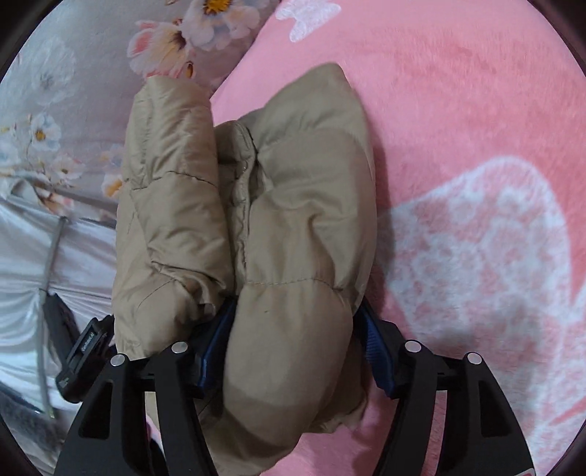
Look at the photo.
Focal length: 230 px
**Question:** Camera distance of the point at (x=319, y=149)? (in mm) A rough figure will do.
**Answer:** 109

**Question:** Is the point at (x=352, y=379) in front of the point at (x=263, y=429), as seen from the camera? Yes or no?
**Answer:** No

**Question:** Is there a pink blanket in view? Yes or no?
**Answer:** Yes

